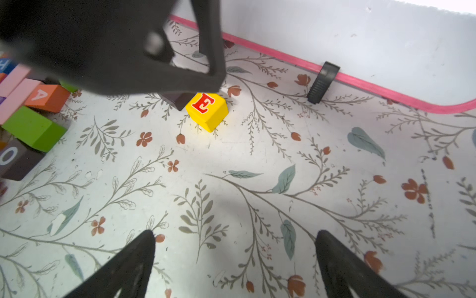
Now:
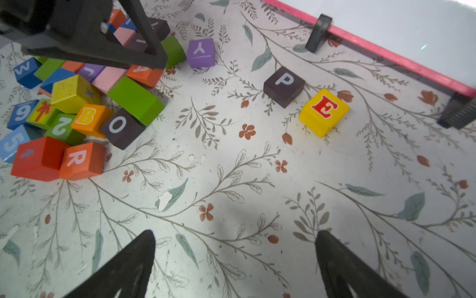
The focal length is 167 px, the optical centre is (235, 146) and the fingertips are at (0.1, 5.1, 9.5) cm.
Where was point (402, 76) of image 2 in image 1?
[283, 65]
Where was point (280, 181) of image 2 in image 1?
[171, 180]
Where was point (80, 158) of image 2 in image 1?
out of view
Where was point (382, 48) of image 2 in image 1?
[259, 45]
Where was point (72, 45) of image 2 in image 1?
out of view
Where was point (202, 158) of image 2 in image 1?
[99, 173]
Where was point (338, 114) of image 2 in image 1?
[214, 108]
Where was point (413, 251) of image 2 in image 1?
[283, 221]
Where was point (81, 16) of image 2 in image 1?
out of view
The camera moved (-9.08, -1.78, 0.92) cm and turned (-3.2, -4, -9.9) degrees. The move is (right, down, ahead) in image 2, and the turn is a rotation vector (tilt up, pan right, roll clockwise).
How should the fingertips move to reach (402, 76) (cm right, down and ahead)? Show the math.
Match in image 1: (283, 65)
Lens distortion: small
With the camera's turn undone = (283, 65) rotated by (3.2, 4, 9.9) degrees = (312, 62)
Shift in x = 312 - 402 = -90 px
Pixels from centre = 312 - 235 = 77 px
Depth = (focal length · move right - pixels from centre · move ahead) / shift = (167 · (-9.08) - 77 · 0.92) / (-90) = (-1516.36 - 70.84) / (-90) = -1587.2 / (-90) = 17.6 cm
Right of the camera ≈ 17.7 cm
Down from the camera ≈ -6.9 cm
From the fingertips = (right, down, depth) - fingertips = (17.7, -6.9, 17.6) - (0.1, 5.1, 9.5) = (17.6, -12.0, 8.1) cm
Between the fingers? no
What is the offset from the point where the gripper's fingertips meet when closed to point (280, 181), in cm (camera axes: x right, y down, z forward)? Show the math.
Match in image 1: (171, 180)
Lens distortion: small
With the camera's turn undone = (171, 180) rotated by (3.2, 4, 9.9) degrees = (181, 160)
Shift in x = 181 - 280 = -99 px
Pixels from centre = 181 - 235 = -54 px
Depth = (focal length · move right - pixels from centre · move ahead) / shift = (167 · (-9.08) - (-54) · 0.92) / (-99) = (-1516.36 - (-49.68)) / (-99) = -1466.68 / (-99) = 14.8 cm
Right of the camera ≈ 4.0 cm
Down from the camera ≈ 2.8 cm
From the fingertips = (right, down, depth) - fingertips = (4.0, 2.8, 14.8) - (0.1, 5.1, 9.5) = (3.9, -2.3, 5.3) cm
Between the fingers? no
